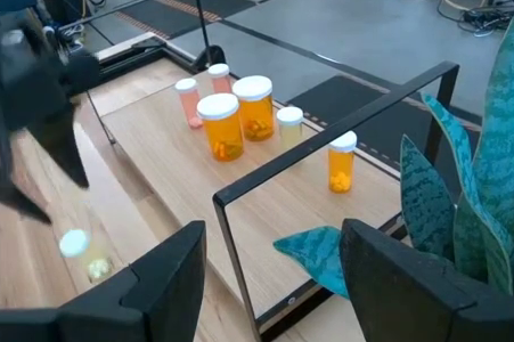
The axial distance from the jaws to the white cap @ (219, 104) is 29.9 cm.
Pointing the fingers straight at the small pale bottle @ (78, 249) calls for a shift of 16.5 cm to the left and 13.4 cm down.
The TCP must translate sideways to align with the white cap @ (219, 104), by 3.4 cm to the left.
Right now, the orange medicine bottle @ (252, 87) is 32.5 cm from the gripper tips.
